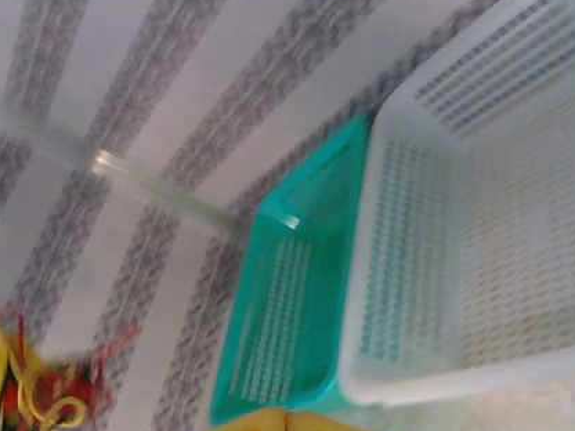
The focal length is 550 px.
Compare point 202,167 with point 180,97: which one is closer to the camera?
point 180,97

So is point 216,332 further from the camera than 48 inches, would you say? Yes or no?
No.

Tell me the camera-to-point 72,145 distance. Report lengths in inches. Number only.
35.4

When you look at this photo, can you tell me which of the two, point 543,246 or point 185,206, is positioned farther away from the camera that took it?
point 185,206

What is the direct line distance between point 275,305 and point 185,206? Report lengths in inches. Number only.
12.7

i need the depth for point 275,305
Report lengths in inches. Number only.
29.1

